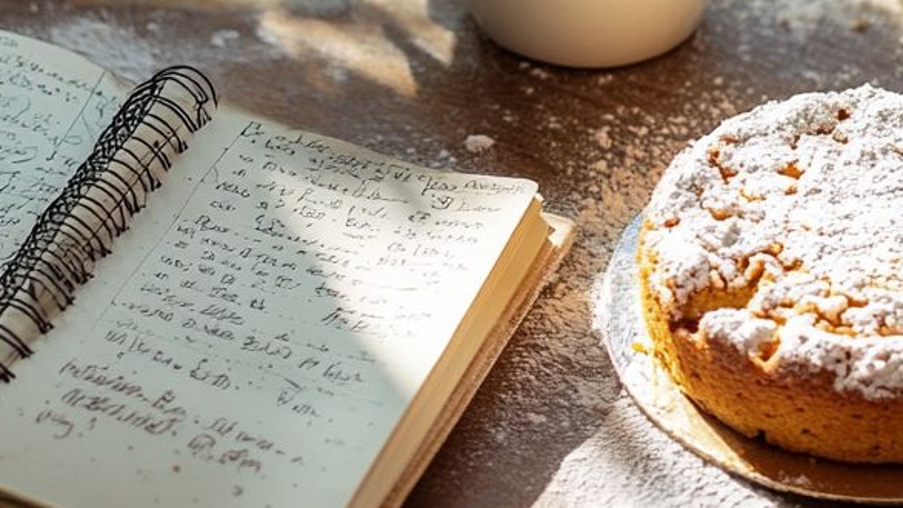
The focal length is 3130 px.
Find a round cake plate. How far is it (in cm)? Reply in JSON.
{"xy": [856, 473], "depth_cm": 106.1}
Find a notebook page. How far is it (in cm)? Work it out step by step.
Location: (243, 354)
Edges: (45, 507), (488, 177)
Span in the image = sqrt((488 - 45)^2 + (507 - 177)^2) = 552 px
Actual span ≈ 19.0 cm
Distance from the camera = focal length * actual span / span in the image = 3130 * 19.0 / 552 = 107.7 cm
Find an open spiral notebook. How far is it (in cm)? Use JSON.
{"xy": [102, 316], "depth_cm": 109.5}
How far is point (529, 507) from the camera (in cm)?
106.0
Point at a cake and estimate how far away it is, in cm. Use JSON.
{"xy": [876, 276], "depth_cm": 107.1}
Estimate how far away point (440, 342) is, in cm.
107.5
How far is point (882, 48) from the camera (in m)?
1.268
